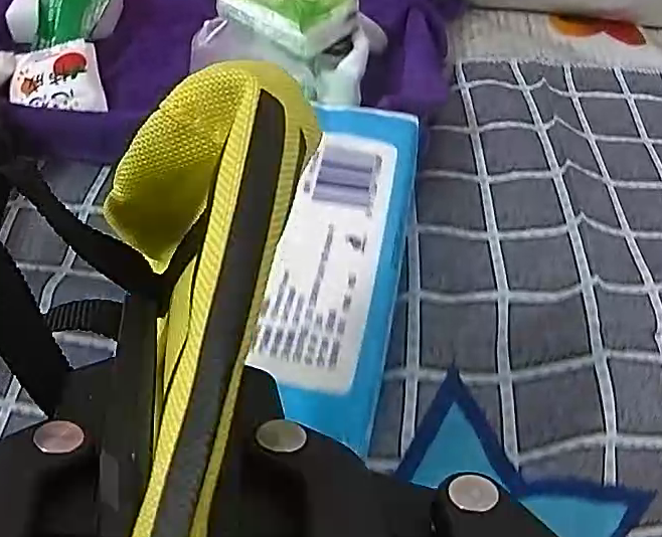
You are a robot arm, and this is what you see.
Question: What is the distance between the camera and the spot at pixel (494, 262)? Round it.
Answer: 12 inches.

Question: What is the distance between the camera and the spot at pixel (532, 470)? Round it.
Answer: 9 inches.

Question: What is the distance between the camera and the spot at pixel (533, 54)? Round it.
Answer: 16 inches.

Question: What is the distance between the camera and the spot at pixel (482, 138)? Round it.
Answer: 14 inches.

